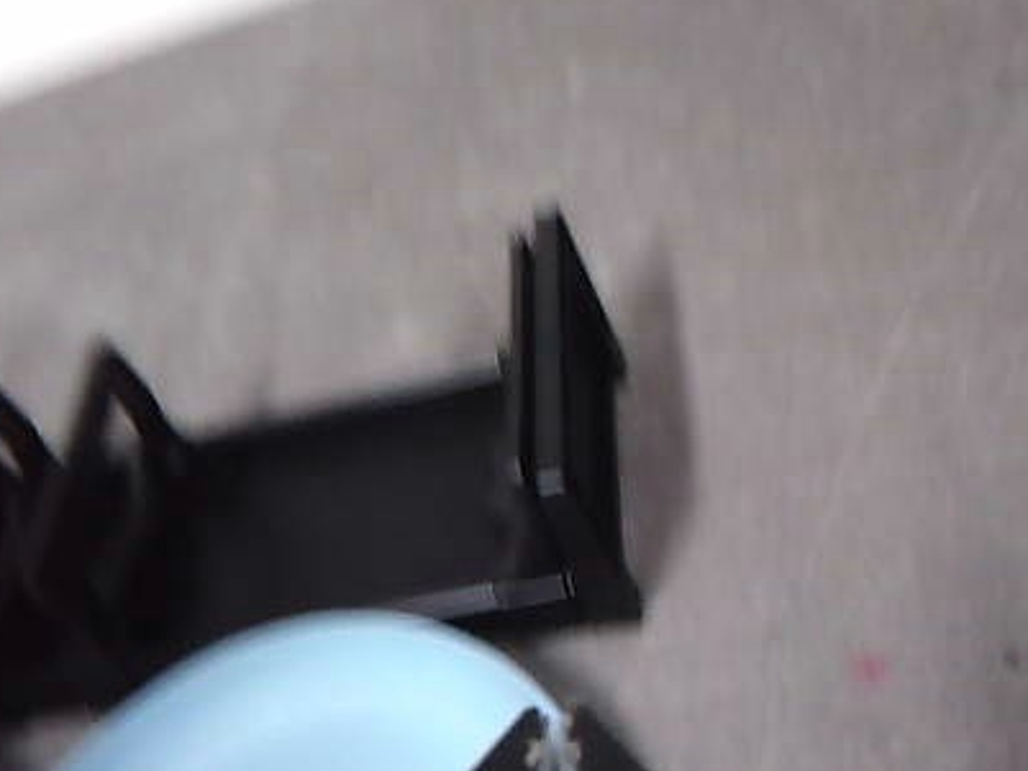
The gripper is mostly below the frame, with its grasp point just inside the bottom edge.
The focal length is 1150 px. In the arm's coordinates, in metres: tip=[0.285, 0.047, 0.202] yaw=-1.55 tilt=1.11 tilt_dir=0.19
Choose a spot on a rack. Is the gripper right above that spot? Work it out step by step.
Rack: at (562, 431)
Spot straight below the gripper: below the picture
Error right in the picture: about -0.032 m
Error up in the picture: about 0.159 m
Picture right, in the arm's axes = (cos(yaw), sin(yaw)) = (cos(-1.55), sin(-1.55)) = (0.021, -1.000)
Picture up, in the arm's axes = (-sin(yaw), cos(yaw)) = (1.000, 0.021)
Move = error right * picture right + error up * picture up = -0.032 * (0.021, -1.000) + 0.159 * (1.000, 0.021) = (0.158, 0.035) m
Goal = tip + move = (0.285, 0.047) + (0.158, 0.035) = (0.443, 0.082) m
Distance to move = sqrt(0.158^2 + 0.035^2) = 0.162 m
Lined up (within 0.02 m)? 0.162 >= 0.02, so no
